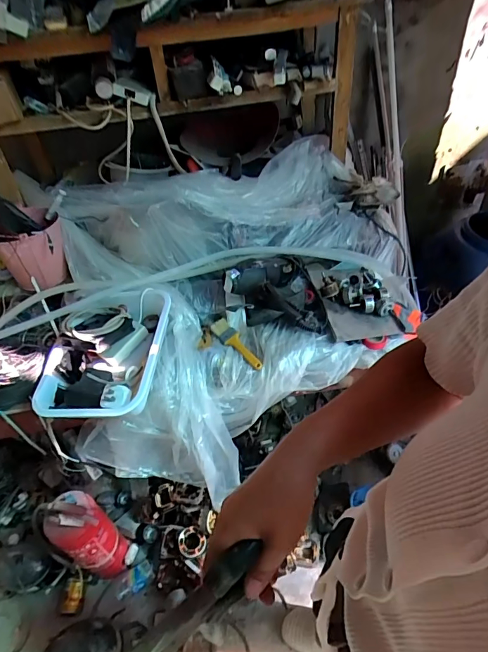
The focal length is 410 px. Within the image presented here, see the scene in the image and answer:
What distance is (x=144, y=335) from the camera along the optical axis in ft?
3.175

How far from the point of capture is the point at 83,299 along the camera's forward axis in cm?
97.7

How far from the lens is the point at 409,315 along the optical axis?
969 mm

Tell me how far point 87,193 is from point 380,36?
920 millimetres

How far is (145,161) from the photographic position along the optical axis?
1145 millimetres

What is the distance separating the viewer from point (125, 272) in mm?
1033

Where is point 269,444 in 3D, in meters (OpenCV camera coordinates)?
(0.091, 0.419, 1.452)

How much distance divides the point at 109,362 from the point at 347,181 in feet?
2.674

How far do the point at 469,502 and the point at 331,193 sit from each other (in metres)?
1.019

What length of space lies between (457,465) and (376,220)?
0.985 metres

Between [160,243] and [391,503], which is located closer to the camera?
[391,503]

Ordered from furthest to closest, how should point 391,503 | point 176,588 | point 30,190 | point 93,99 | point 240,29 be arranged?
point 176,588 > point 30,190 > point 93,99 > point 240,29 > point 391,503

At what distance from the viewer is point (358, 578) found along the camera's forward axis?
0.355 metres

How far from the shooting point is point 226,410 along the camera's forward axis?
0.937 meters

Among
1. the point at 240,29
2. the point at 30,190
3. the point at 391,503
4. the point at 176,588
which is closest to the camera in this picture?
the point at 391,503

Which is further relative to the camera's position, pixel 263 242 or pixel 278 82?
pixel 263 242

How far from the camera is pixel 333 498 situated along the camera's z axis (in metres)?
0.577

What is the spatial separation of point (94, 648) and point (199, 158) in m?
1.262

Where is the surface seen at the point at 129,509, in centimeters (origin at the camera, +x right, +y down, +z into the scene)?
(-38.0, 60.9, 136.5)

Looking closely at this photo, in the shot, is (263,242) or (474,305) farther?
(263,242)

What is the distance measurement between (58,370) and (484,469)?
83.2 centimetres

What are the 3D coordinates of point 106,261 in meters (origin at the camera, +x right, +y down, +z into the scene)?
(-0.343, -0.161, 1.026)

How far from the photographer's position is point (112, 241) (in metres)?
1.019
